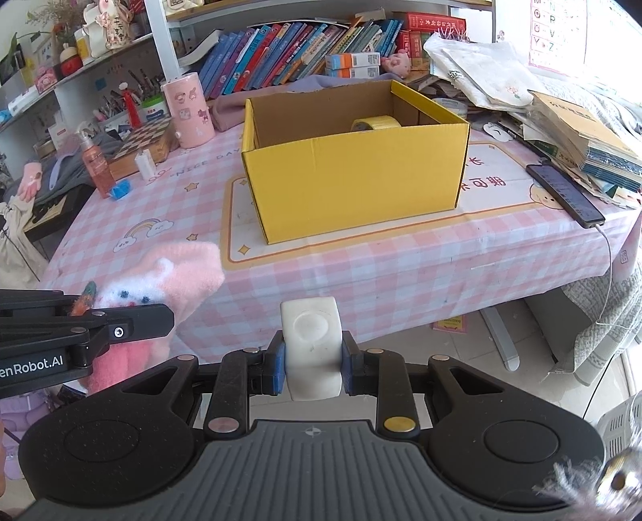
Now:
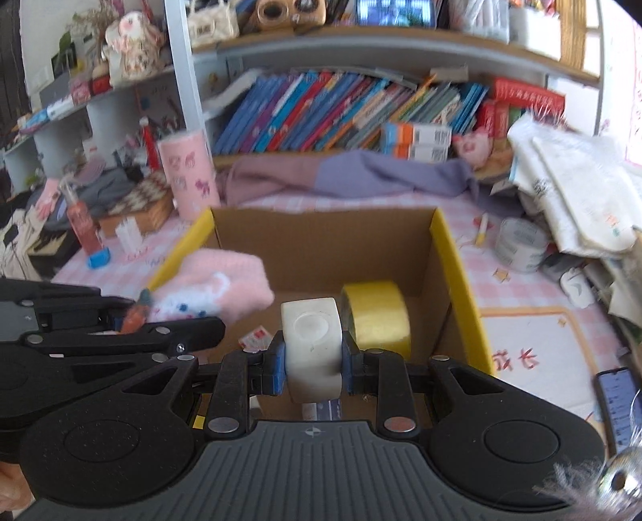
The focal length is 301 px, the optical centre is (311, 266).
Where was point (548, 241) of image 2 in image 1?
[467, 106]
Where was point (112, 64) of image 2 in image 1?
[92, 38]
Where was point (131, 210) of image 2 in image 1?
[138, 148]
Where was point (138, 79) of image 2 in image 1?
[118, 48]
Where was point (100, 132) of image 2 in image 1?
[70, 112]
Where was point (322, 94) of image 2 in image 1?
[275, 41]
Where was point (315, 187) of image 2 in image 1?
hidden
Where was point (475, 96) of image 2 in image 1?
[393, 28]
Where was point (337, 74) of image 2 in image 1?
[286, 24]
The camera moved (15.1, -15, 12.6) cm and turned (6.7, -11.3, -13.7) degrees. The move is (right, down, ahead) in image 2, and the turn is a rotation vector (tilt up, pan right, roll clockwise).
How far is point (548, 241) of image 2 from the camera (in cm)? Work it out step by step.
In image 1: (467, 106)
Lens distortion: too large to triangulate
Estimated depth ~ 34.0 cm
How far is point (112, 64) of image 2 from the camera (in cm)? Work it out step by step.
In image 1: (92, 38)
Lens distortion: too large to triangulate
Estimated depth ~ 44.5 cm
